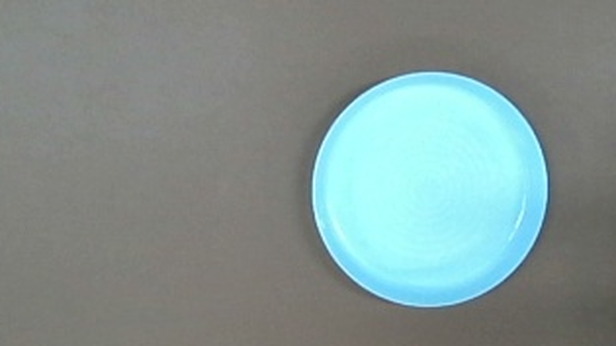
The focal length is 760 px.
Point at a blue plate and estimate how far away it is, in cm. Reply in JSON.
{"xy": [431, 182], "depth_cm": 61.1}
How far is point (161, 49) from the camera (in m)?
0.60
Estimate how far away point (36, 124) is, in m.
0.60
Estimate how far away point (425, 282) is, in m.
0.62
